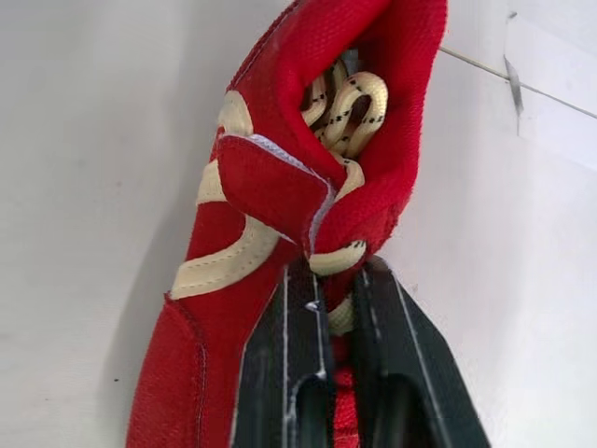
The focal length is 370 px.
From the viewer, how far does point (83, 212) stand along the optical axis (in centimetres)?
10.8

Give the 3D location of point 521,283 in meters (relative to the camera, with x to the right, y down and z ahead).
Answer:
(0.089, 0.023, 0.145)

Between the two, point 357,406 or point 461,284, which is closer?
point 357,406

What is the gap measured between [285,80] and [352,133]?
2.1cm

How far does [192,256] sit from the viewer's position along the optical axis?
102 mm

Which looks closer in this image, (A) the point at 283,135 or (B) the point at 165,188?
(A) the point at 283,135

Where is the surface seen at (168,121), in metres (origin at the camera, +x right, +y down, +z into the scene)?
(-0.043, -0.034, 0.120)

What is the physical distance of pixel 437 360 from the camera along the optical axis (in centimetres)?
6.3

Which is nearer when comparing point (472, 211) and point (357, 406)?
point (357, 406)

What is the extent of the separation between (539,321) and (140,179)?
0.520ft

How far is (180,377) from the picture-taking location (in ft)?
0.30

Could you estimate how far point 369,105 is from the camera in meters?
0.09

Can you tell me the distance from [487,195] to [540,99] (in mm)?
64

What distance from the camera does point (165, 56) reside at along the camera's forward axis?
12.3 centimetres

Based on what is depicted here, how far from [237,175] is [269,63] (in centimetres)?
2.7

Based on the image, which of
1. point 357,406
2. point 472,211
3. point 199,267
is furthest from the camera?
point 472,211

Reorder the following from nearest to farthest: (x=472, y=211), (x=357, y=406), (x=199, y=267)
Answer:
(x=357, y=406), (x=199, y=267), (x=472, y=211)

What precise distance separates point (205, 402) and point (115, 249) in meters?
0.05

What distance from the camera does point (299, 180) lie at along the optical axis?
82 mm

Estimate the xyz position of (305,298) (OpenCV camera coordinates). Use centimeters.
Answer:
(0.1, 1.4, 6.9)

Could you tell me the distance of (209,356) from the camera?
9.0 centimetres

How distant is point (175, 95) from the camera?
0.401 feet

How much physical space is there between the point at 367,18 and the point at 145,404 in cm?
11.0
